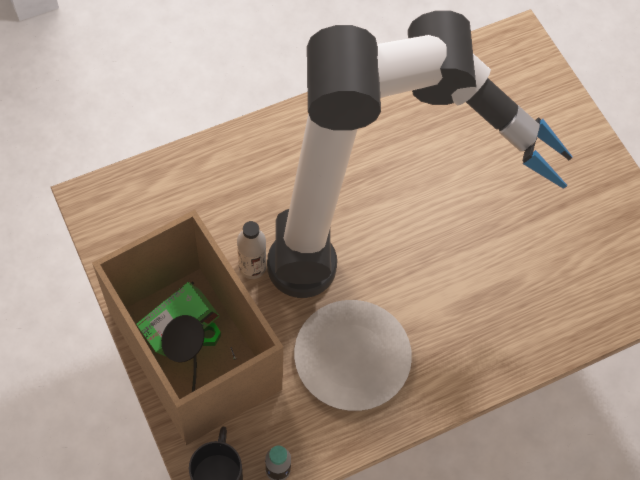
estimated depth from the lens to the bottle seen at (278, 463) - 1.8 meters
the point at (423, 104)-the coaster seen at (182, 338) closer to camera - the coaster seen at (182, 338)
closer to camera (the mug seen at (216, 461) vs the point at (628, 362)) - the mug seen at (216, 461)
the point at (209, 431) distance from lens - 1.9 meters
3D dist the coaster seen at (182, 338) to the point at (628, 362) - 1.3 meters
